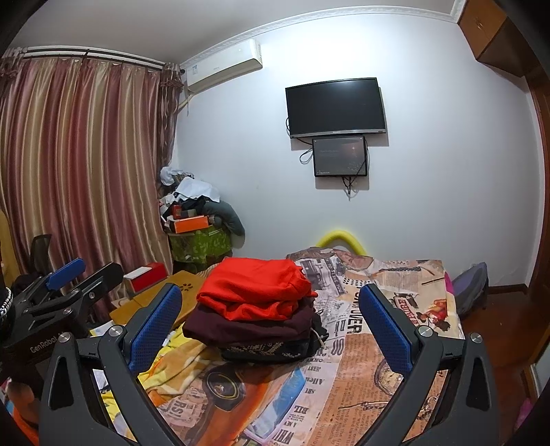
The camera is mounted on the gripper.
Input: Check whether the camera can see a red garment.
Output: yes
